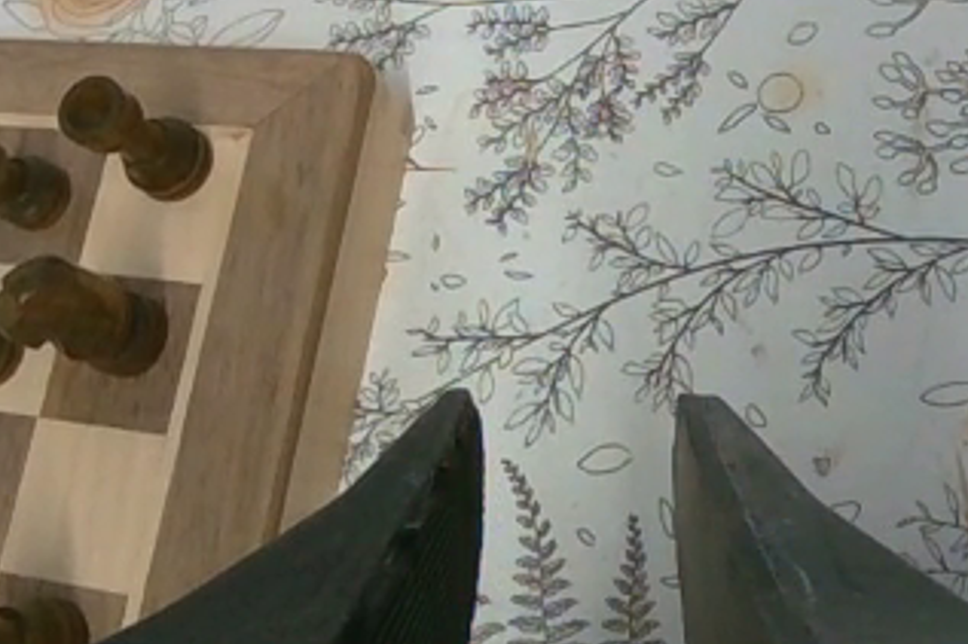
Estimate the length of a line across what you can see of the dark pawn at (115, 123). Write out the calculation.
Physical size: about 3.3 cm
Opposite edges: (67, 91), (202, 181)
Size in pixels = sqrt((202 - 67)^2 + (181 - 91)^2) = 162 px
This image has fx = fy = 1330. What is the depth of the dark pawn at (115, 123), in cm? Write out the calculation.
Depth = focal length * physical size / size in pixels = 1330 * 3.3 / 162 = 27.1 cm
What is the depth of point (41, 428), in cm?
26.3
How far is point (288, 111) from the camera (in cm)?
27.0
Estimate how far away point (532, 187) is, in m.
0.279
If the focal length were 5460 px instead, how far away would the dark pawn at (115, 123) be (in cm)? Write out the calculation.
Depth = focal length * physical size / size in pixels = 5460 * 3.3 / 162 = 111.2 cm
